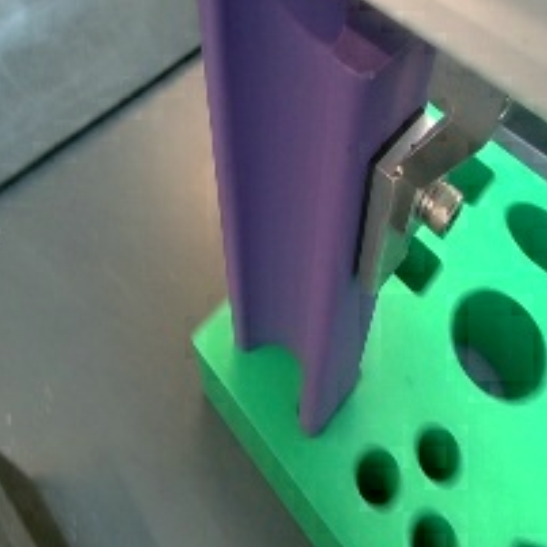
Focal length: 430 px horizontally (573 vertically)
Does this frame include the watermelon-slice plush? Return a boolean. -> false
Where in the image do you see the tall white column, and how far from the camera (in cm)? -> no tall white column in this image
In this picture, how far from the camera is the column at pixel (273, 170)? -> 14.4 cm
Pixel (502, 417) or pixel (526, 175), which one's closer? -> pixel (502, 417)
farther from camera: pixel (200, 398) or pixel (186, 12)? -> pixel (186, 12)
